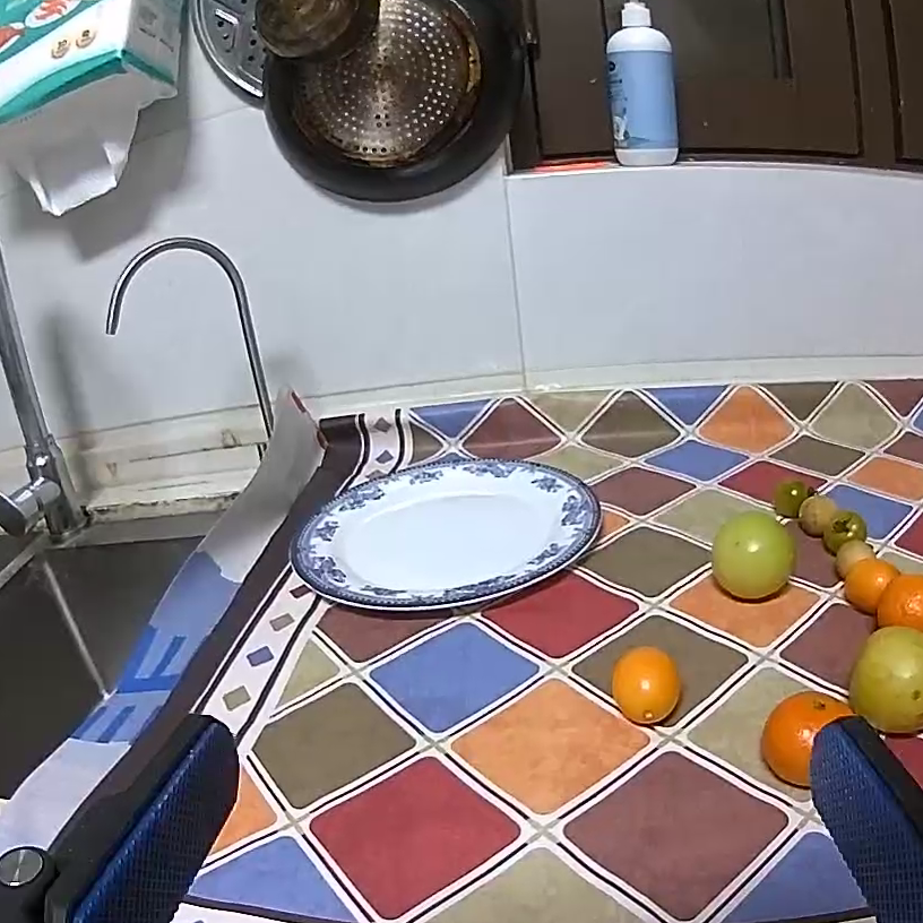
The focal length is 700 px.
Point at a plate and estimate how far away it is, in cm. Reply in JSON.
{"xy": [459, 533], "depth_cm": 49.1}
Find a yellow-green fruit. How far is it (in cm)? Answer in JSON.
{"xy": [899, 675], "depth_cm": 26.1}
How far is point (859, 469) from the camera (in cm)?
52.6
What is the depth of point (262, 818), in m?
0.273
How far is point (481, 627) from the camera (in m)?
0.391
